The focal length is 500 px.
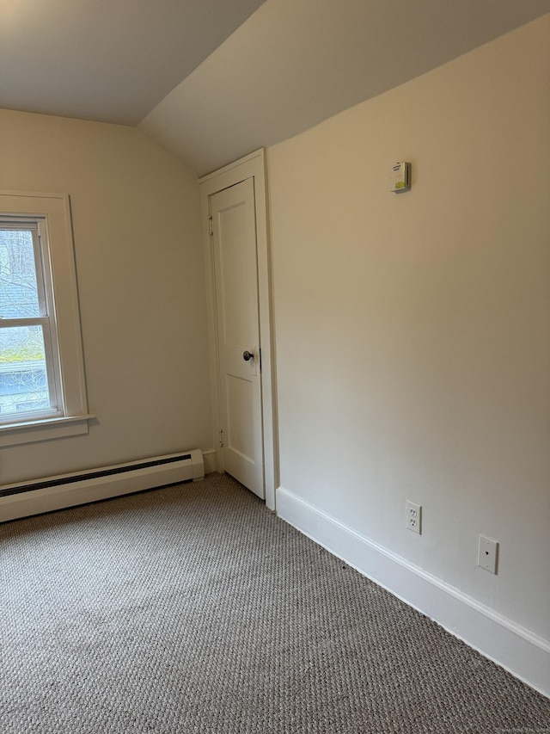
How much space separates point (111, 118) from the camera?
2.93 metres

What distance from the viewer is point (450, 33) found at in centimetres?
156

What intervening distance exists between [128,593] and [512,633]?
1534mm

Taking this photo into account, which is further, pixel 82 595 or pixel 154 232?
pixel 154 232

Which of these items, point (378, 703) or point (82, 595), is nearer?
point (378, 703)

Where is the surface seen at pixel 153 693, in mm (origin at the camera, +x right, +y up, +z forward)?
(-399, -1071, 1641)

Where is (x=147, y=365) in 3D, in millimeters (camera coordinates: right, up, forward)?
(-840, 11, 3293)

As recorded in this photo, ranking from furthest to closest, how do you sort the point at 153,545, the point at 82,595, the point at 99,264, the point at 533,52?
the point at 99,264 → the point at 153,545 → the point at 82,595 → the point at 533,52

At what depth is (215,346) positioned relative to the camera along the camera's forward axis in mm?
3451

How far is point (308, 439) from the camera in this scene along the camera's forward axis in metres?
2.60

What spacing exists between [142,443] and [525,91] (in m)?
2.80

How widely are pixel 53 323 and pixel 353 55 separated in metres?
2.17

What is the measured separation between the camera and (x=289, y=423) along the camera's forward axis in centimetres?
275

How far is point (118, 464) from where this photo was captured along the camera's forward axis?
128 inches

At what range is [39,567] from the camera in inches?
95.3

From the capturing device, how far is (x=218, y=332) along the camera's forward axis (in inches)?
133

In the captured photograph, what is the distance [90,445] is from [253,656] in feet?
6.03

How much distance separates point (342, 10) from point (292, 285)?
120cm

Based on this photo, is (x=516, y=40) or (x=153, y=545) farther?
(x=153, y=545)

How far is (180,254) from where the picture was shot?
3.32m

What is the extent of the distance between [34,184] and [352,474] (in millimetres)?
2372

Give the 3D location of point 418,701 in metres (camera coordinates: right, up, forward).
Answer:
(0.45, -1.05, 1.58)

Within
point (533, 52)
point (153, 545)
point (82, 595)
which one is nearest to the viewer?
point (533, 52)
